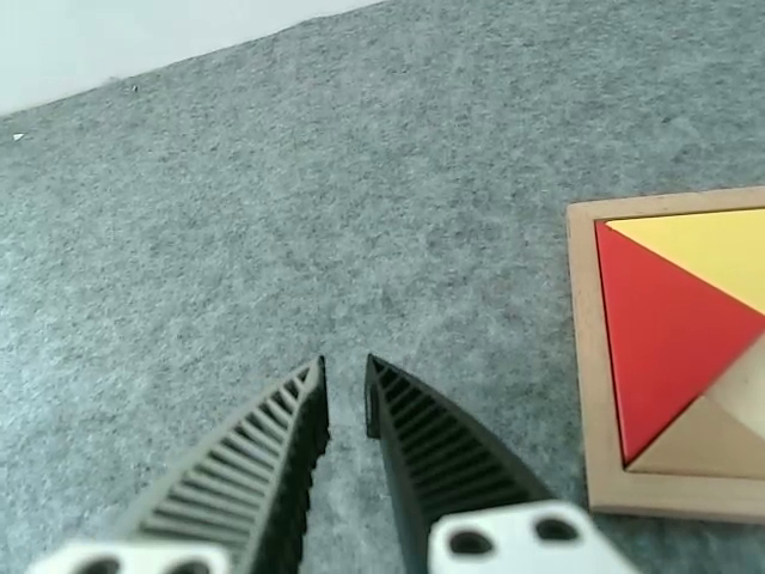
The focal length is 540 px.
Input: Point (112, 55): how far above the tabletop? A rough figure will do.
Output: 2 cm
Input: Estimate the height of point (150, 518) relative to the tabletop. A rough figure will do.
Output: 12 cm
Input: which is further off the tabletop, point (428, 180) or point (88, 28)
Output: Point (88, 28)
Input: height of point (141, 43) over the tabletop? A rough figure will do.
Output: 2 cm
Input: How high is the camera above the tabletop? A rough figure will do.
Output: 19 cm
